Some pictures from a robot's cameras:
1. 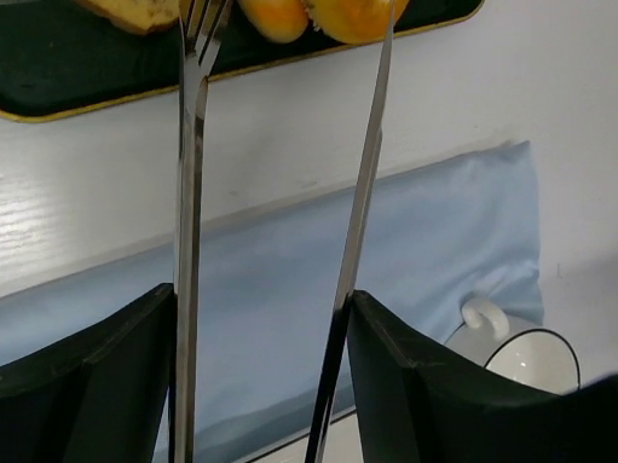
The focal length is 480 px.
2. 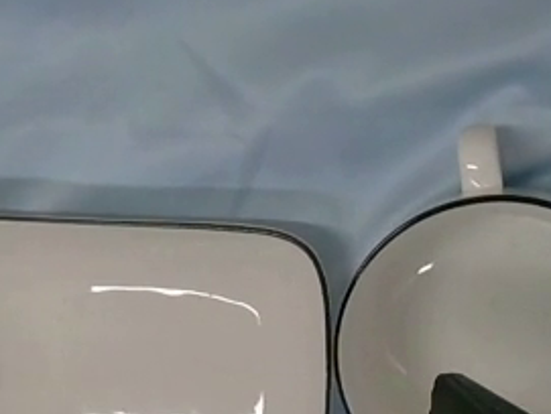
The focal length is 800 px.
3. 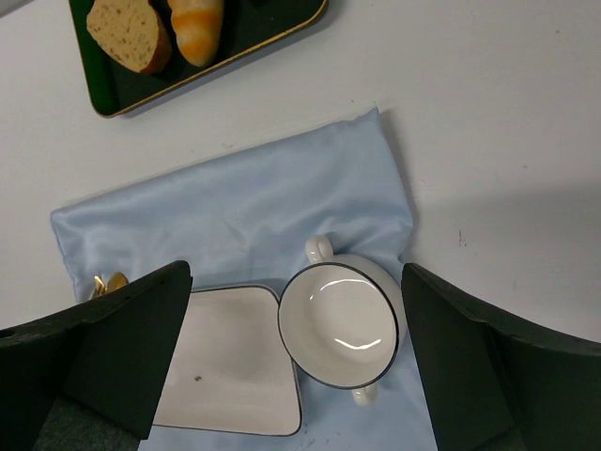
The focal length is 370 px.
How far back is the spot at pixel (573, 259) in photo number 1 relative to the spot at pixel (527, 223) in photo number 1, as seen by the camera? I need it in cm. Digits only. 5.5
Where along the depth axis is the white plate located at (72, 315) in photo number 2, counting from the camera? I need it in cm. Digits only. 33.9
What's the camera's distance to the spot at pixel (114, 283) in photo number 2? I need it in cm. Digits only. 32.9
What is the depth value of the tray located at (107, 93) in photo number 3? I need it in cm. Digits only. 44.2
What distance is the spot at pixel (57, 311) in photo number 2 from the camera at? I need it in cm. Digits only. 34.1
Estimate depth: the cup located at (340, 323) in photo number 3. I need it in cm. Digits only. 34.5
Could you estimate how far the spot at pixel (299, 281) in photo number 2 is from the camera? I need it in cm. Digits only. 29.8
